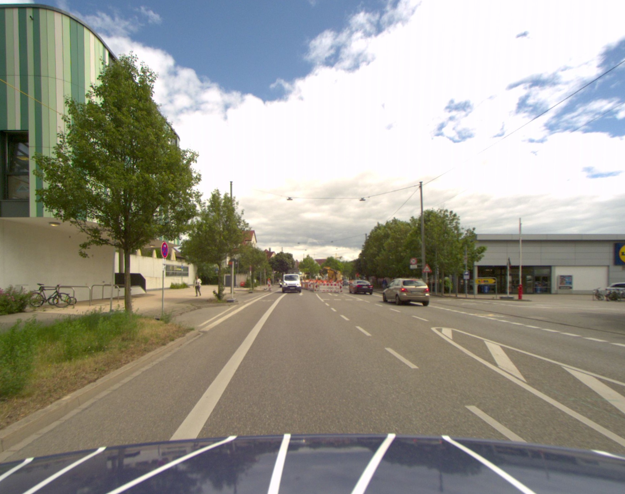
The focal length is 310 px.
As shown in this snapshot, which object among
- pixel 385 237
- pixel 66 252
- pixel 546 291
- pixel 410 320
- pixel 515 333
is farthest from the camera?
pixel 385 237

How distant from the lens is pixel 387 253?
39.2 metres

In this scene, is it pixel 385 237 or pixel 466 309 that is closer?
pixel 466 309

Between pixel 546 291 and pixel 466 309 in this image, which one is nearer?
pixel 466 309

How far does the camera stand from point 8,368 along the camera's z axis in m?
4.01

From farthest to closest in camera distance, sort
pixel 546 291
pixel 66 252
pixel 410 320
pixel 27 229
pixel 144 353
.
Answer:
pixel 546 291 → pixel 66 252 → pixel 27 229 → pixel 410 320 → pixel 144 353

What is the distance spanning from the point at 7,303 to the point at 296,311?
1097 cm

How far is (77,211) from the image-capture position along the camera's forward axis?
6806 mm

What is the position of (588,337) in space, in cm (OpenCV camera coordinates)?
(773, 261, 917)

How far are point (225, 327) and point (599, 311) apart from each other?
17.9 m

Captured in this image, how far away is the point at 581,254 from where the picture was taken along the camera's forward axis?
3795 cm

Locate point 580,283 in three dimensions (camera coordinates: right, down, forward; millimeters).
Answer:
(30556, 4370, 37925)

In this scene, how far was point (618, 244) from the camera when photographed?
3828 cm

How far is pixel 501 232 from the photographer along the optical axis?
36.5 m

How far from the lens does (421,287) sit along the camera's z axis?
1692 centimetres

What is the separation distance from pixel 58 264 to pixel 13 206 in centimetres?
416

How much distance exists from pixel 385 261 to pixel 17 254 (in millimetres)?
34729

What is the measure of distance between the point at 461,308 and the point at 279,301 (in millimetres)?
10979

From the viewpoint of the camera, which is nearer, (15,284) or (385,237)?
(15,284)

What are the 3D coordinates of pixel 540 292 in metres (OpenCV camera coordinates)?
(25.85, 5.41, 37.23)

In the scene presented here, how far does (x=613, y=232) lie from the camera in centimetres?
3773

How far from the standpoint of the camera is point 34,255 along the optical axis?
1273 cm

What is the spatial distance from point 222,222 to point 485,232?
30.2 metres
